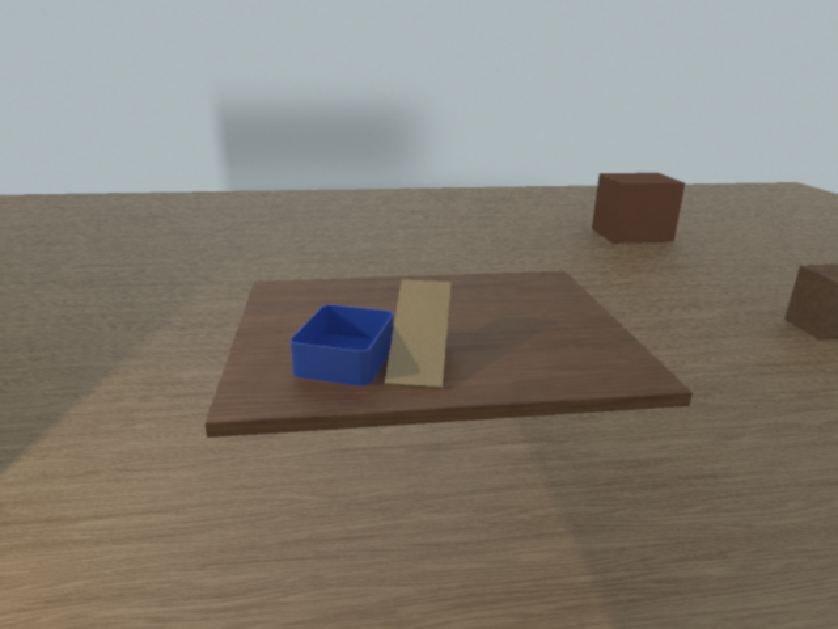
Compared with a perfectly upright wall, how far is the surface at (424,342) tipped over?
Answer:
66 degrees
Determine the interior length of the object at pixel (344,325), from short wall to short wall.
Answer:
17 cm
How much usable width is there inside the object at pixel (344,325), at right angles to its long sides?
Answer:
14 cm
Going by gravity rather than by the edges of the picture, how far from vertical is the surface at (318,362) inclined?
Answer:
0 degrees
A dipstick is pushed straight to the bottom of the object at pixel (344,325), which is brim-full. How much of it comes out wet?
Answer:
6 cm
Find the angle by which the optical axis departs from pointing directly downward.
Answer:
66 degrees
